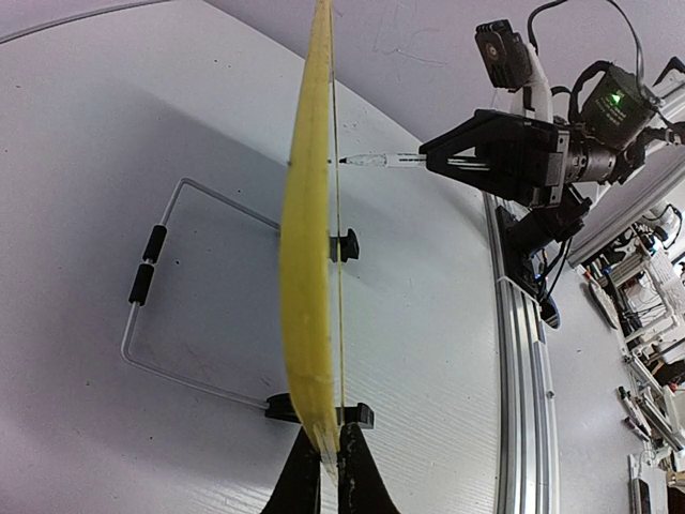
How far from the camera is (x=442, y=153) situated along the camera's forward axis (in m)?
0.250

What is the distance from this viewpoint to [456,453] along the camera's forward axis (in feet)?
0.898

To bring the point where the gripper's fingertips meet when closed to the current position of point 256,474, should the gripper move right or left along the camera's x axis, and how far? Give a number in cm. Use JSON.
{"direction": "left", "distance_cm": 4.7}

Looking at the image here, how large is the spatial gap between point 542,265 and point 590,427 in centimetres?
29.3

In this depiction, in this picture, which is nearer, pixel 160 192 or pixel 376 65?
pixel 160 192

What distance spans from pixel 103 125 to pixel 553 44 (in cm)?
69.1

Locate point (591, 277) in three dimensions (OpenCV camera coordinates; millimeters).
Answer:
(648, 69, 758)

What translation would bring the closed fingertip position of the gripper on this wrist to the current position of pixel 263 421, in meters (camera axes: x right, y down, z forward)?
(-0.045, 0.058, 0.120)

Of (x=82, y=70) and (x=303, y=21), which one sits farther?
(x=303, y=21)

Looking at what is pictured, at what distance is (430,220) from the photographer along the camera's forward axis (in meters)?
0.483

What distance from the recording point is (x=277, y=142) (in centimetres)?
39.9

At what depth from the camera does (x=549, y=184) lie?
237mm

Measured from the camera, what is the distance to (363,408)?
21.9 centimetres

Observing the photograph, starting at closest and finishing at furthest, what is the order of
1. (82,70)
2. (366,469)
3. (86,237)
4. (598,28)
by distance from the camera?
(366,469)
(86,237)
(82,70)
(598,28)

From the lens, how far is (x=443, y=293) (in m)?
0.398

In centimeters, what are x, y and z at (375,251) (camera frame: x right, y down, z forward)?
(4.3, 0.1, 37.6)

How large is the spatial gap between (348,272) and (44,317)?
251 millimetres

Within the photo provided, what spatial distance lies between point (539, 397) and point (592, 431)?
6.42 inches

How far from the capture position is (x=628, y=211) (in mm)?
624

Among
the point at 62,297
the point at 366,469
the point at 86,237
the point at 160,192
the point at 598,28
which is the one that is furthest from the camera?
the point at 598,28

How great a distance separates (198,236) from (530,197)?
0.840ft

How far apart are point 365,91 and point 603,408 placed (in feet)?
2.356

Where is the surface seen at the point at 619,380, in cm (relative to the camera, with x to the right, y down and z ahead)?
(59.1, 26.9, 56.0)

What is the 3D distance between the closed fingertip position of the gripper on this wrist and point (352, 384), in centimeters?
17.9

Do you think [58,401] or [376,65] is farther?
[376,65]

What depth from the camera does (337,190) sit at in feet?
1.326

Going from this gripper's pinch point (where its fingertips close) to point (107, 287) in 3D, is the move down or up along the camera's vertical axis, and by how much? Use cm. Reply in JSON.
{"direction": "up", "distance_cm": 2.8}
